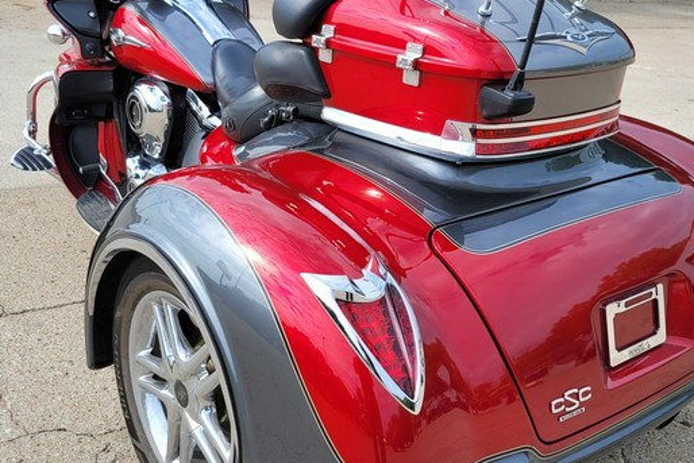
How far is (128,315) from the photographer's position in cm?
228

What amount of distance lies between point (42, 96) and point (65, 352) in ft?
12.6

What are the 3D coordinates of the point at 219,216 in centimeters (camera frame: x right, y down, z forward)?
(-31, -4, 194)

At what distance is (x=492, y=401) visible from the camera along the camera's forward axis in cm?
177

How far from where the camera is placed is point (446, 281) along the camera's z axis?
183cm

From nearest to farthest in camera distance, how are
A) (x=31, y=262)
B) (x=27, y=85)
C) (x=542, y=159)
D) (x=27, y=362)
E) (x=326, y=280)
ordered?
(x=326, y=280)
(x=542, y=159)
(x=27, y=362)
(x=31, y=262)
(x=27, y=85)

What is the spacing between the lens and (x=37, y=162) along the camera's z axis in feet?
12.7

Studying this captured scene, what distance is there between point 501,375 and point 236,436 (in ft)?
1.99

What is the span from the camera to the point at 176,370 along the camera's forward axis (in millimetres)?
2119

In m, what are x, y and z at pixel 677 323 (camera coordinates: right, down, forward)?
(0.86, 0.24, 2.14)

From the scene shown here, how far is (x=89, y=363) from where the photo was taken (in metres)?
2.44

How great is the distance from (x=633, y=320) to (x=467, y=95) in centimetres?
70

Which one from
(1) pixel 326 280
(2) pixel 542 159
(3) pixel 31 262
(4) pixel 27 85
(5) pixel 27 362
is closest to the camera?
(1) pixel 326 280

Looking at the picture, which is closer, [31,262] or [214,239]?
[214,239]

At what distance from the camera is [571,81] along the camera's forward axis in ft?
6.80

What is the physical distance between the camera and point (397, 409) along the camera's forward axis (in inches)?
64.9

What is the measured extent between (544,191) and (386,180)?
424 millimetres

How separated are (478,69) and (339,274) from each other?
601 millimetres

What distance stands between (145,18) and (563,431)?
235 centimetres

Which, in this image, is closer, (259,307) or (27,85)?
(259,307)

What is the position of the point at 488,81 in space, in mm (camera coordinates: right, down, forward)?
(339, -362, 1925)

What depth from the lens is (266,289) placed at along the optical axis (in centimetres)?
177

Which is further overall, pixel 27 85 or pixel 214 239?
pixel 27 85
